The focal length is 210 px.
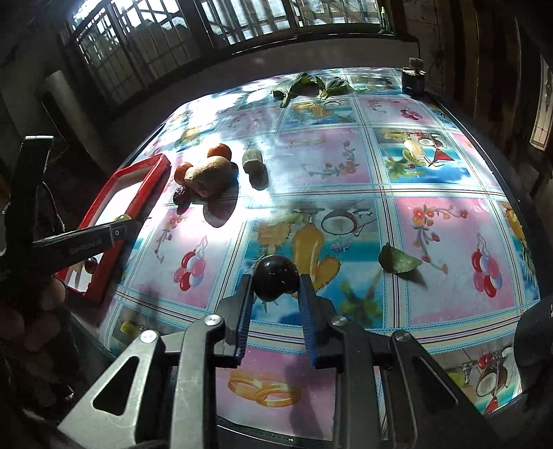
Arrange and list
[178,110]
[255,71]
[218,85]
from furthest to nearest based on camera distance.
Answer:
[218,85], [255,71], [178,110]

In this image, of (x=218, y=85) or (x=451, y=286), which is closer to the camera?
(x=451, y=286)

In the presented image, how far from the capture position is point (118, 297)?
0.686ft

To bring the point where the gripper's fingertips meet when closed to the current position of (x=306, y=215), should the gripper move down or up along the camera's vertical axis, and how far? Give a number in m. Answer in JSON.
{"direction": "up", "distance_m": 0.049}

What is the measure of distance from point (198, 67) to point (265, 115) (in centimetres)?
128.5

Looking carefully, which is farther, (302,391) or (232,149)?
(232,149)

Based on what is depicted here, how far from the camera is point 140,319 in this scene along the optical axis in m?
0.181

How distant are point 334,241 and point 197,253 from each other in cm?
14.2

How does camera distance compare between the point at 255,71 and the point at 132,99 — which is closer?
the point at 255,71

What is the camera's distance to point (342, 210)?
0.661 feet

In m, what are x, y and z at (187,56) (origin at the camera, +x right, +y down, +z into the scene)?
(-0.676, -1.346, 1.153)

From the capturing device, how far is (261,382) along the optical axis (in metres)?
0.123

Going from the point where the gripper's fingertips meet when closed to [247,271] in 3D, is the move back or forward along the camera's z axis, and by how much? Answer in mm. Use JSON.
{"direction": "forward", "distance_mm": 59}

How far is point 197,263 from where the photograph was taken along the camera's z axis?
0.210 m

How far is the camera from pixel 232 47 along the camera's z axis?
3.399ft

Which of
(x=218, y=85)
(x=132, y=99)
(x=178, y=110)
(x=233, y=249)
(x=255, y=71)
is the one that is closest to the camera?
(x=233, y=249)

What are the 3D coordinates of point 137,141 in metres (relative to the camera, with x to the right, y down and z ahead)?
(-1.270, -0.805, 1.556)

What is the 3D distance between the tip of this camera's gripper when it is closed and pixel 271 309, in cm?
4.2

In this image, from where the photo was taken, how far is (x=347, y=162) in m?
0.242

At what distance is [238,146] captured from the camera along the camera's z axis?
336 millimetres

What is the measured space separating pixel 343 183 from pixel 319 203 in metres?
0.039

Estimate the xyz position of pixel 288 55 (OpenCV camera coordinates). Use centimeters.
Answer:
(8.9, -107.0, 100.0)

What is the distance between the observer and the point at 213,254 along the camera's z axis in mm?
211

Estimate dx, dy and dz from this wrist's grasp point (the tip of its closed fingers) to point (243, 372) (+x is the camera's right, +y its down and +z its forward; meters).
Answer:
(-0.024, 0.072, 0.001)

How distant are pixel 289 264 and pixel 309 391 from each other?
0.092m

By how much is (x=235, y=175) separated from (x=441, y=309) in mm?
285

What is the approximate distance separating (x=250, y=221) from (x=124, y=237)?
5.49 inches
